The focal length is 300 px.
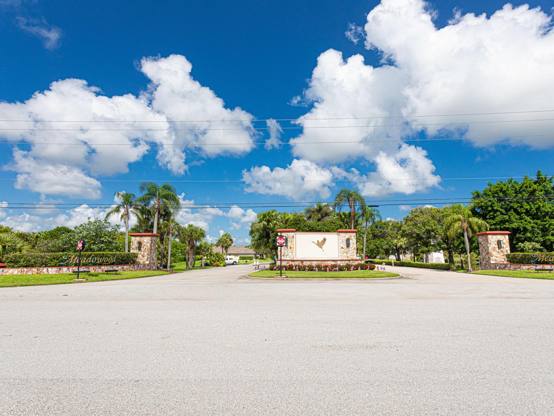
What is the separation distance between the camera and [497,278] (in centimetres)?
1987

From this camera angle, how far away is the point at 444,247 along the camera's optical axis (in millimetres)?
43125

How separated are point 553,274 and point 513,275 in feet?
7.54

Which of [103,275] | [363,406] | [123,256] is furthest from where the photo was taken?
[123,256]

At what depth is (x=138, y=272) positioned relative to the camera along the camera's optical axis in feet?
93.8

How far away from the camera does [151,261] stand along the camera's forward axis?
109ft

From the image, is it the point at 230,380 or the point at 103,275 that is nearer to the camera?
the point at 230,380

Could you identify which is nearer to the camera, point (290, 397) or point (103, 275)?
point (290, 397)

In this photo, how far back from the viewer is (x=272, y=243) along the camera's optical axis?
39946 millimetres

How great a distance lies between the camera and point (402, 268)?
4032 cm

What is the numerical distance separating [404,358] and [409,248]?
58.9 m

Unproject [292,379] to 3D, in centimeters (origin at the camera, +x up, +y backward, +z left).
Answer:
(-210, -366, -19)

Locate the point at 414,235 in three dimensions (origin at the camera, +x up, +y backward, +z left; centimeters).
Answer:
(-443, -4637, -2166)

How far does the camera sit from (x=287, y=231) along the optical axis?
95.3ft

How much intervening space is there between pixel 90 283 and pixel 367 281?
17703 mm

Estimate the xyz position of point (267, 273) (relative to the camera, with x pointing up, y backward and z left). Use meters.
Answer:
(-5.49, -25.07, 0.81)

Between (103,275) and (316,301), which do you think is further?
(103,275)

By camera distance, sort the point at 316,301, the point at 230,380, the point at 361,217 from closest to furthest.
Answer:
1. the point at 230,380
2. the point at 316,301
3. the point at 361,217

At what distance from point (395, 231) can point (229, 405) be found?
62.9 meters

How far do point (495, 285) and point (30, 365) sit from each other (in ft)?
59.4

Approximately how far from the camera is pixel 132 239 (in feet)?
109

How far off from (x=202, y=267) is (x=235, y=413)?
51457 millimetres

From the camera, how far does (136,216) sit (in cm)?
3954
